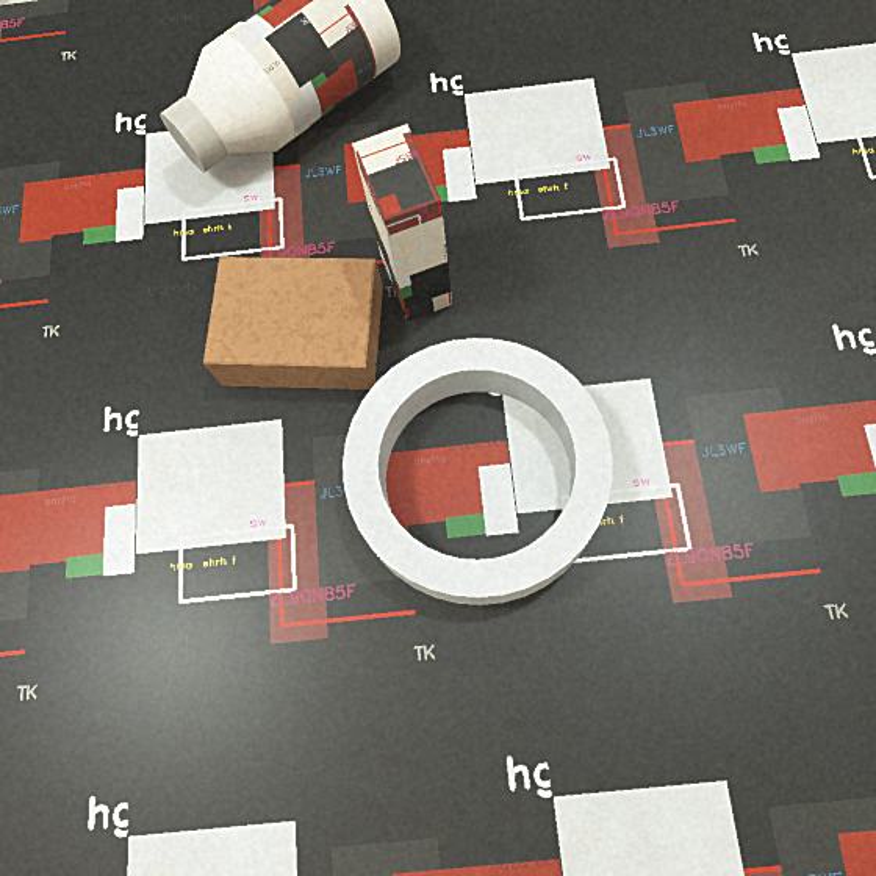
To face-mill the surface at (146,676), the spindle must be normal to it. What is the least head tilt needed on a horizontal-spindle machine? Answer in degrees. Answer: ~90°
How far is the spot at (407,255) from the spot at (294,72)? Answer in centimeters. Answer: ~11.1 centimeters
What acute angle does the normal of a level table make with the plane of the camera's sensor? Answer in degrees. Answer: ~71°
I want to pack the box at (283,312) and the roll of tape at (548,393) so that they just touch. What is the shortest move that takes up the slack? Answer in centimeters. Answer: ~0.7 centimeters
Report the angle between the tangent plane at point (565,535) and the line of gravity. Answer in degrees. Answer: ~90°
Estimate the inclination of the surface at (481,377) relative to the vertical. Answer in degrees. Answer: ~1°
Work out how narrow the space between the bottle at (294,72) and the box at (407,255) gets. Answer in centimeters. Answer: ~6.6 centimeters
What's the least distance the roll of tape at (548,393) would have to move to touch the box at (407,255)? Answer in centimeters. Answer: ~2.6 centimeters
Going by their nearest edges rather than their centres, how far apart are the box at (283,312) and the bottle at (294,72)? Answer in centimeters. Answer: ~4.8 centimeters
